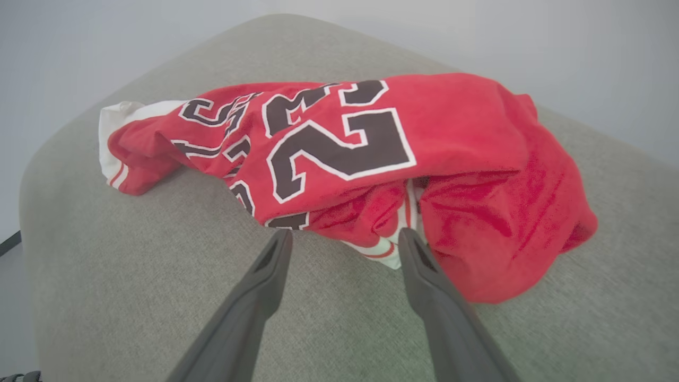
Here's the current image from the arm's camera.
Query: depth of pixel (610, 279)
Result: 155 millimeters.
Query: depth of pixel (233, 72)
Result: 347 millimeters.
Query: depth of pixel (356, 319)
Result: 159 millimeters.
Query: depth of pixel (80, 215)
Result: 250 millimeters.
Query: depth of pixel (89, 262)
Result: 220 millimeters.
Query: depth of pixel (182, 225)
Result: 217 millimeters.
